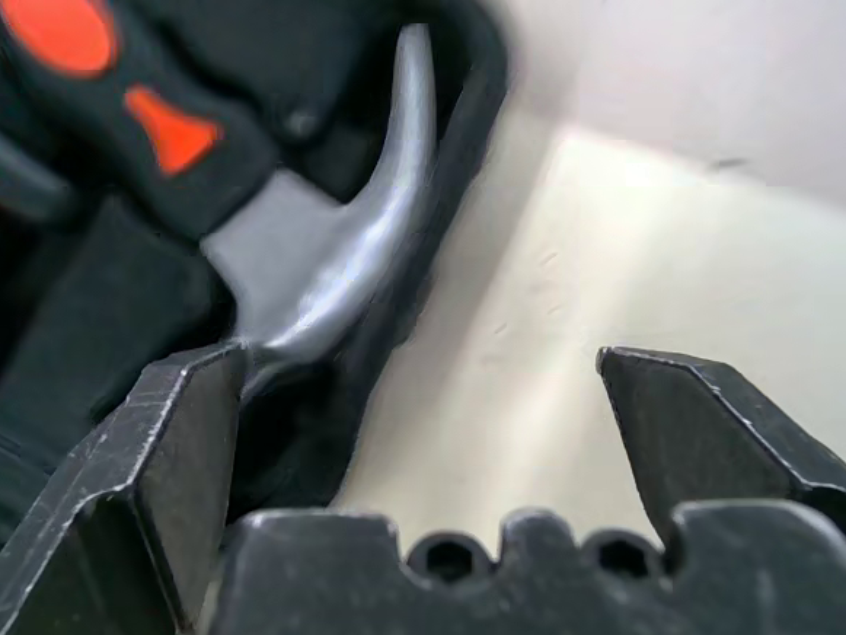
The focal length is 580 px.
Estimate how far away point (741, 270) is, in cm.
11.8
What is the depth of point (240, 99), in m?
0.125
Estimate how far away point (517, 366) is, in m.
0.118
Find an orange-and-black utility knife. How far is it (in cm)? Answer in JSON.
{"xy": [191, 152], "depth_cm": 12.1}
